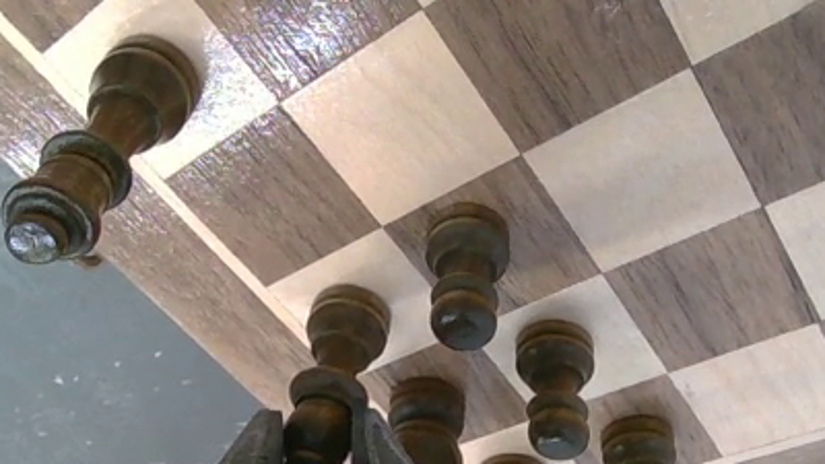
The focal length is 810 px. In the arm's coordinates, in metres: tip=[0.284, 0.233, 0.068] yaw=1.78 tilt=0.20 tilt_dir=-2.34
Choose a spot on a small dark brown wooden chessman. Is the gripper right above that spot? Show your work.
Small dark brown wooden chessman: pixel (347, 320)
Spot straight below the gripper: (321, 413)
Offset right in the image ~ 0.003 m
Offset up in the image ~ 0.004 m
Image right, in the arm's axes = (cos(yaw), sin(yaw)) = (cos(1.78), sin(1.78)) = (-0.208, 0.978)
Image up, in the arm's axes = (-sin(yaw), cos(yaw)) = (-0.978, -0.208)
Move = offset right * image right + offset up * image up = 0.003 * (-0.208, 0.978) + 0.004 * (-0.978, -0.208) = (-0.005, 0.002) m
Goal = tip + move = (0.284, 0.233) + (-0.005, 0.002) = (0.279, 0.235) m
Distance to move = sqrt((-0.005)**2 + 0.002**2) = 0.005 m
Lined up (within 0.02 m)? 0.005 < 0.02, so yes
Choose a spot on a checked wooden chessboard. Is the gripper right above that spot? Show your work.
Checked wooden chessboard: pixel (691, 42)
Spot straight below the gripper: (321, 413)
Offset right in the image ~ 0.054 m
Offset up in the image ~ 0.064 m
Image right, in the arm's axes = (cos(yaw), sin(yaw)) = (cos(1.78), sin(1.78)) = (-0.208, 0.978)
Image up, in the arm's axes = (-sin(yaw), cos(yaw)) = (-0.978, -0.208)
Move = offset right * image right + offset up * image up = 0.054 * (-0.208, 0.978) + 0.064 * (-0.978, -0.208) = (-0.074, 0.040) m
Goal = tip + move = (0.284, 0.233) + (-0.074, 0.040) = (0.210, 0.273) m
Distance to move = sqrt((-0.074)**2 + 0.040**2) = 0.084 m
Lined up (within 0.02 m)? 0.084 >= 0.02, so no
